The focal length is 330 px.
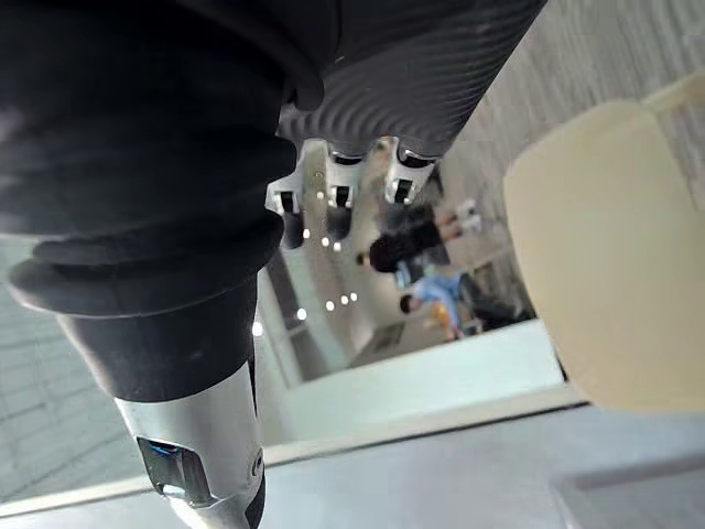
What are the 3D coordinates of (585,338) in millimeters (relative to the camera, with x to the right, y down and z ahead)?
(359, 88, 493)

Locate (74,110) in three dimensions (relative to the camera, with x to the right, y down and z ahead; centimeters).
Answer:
(-2.8, -1.8, 3.5)

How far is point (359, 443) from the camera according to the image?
0.747m

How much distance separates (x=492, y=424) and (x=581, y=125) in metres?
0.529

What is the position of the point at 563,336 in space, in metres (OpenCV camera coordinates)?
(0.342, 0.089, 0.517)

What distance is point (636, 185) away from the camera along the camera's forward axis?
438mm

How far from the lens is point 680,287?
16.49 inches

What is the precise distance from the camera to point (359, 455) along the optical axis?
747 mm

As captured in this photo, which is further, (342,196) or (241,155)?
(342,196)

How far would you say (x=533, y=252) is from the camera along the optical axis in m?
0.535

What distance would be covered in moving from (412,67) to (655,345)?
558 millimetres

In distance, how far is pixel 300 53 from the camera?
4.8 cm

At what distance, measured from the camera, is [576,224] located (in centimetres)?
48.5

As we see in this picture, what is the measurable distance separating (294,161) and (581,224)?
0.554m

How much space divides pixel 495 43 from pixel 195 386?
87mm

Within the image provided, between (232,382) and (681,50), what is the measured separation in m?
1.529

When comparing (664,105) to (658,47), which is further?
(658,47)

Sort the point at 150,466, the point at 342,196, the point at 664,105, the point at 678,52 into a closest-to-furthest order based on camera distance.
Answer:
the point at 150,466
the point at 342,196
the point at 664,105
the point at 678,52

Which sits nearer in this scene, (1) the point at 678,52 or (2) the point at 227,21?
(2) the point at 227,21

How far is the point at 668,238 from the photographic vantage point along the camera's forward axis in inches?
16.74

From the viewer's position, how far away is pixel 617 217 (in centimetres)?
45.4

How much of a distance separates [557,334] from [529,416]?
0.194m

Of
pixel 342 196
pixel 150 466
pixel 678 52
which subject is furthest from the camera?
pixel 678 52
